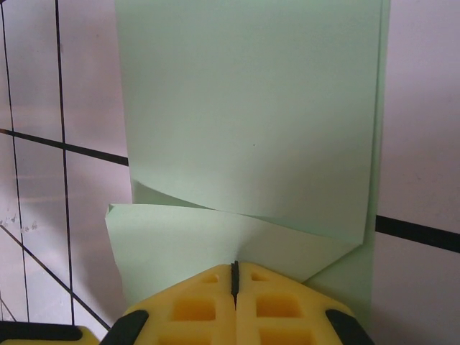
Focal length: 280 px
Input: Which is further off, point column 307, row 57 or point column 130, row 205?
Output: point column 130, row 205
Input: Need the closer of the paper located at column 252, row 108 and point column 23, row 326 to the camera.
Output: paper located at column 252, row 108
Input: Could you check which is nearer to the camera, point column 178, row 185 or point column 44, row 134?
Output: point column 178, row 185
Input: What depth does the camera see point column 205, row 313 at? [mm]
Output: 72
